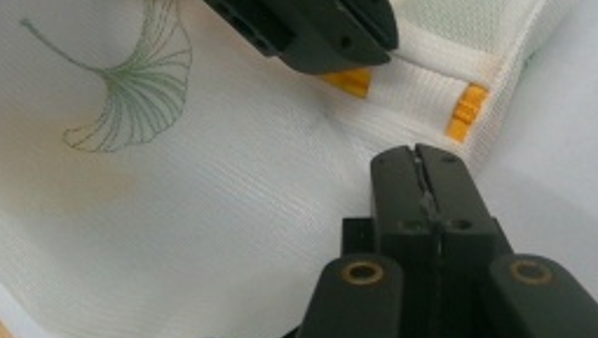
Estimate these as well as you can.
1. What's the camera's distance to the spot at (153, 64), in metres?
0.155 metres
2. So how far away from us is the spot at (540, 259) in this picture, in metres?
0.066 metres
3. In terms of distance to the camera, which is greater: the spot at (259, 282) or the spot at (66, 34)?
the spot at (66, 34)
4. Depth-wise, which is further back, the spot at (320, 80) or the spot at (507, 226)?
the spot at (320, 80)
